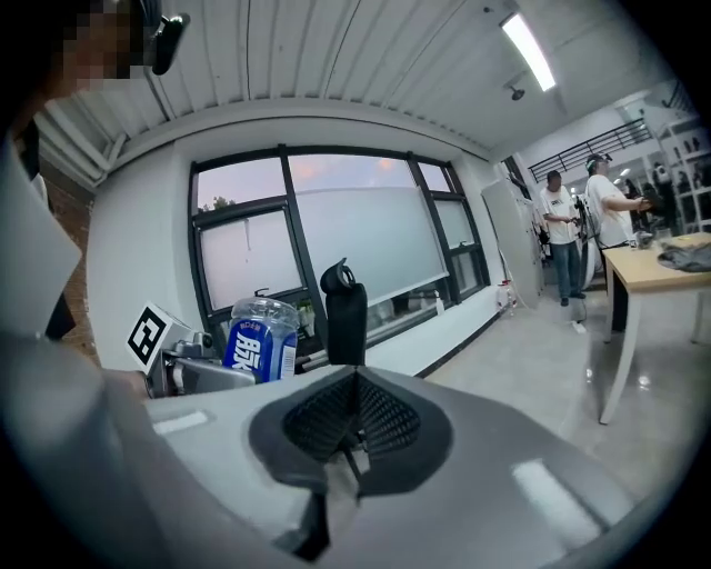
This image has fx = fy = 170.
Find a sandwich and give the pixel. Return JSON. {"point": null}
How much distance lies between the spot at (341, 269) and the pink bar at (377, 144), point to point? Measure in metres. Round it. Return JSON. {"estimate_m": null}
Find a bottle and give the pixel. Return JSON. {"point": [261, 340]}
